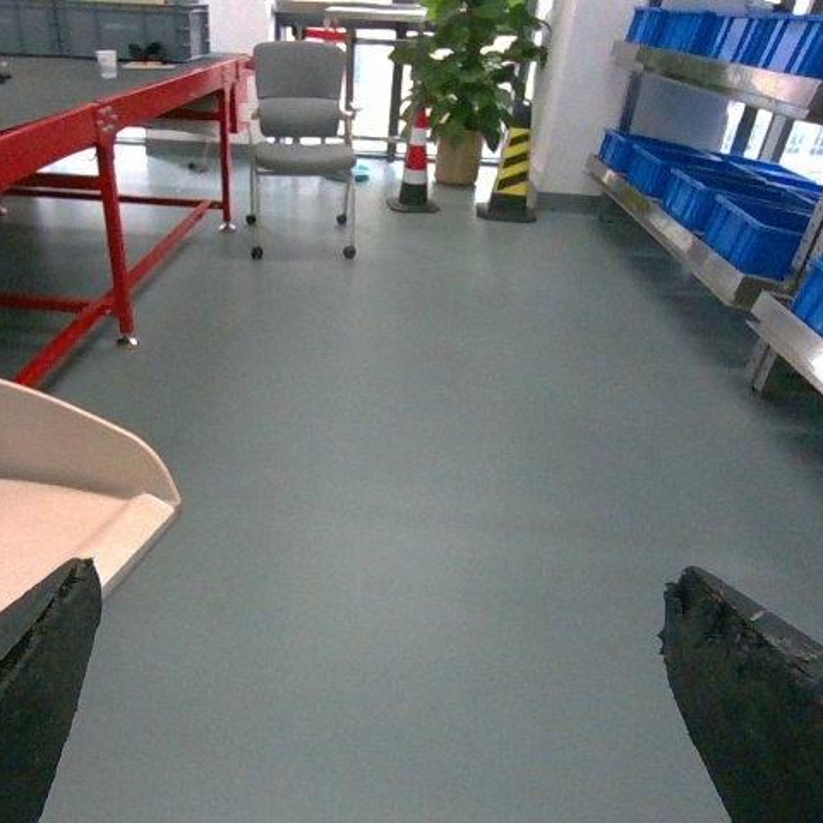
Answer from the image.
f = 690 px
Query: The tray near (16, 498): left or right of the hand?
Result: That's left.
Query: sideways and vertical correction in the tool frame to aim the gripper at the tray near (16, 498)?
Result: Move 15.3 cm left and 12.1 cm down.
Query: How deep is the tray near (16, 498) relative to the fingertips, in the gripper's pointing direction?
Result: Roughly 18.5 cm.
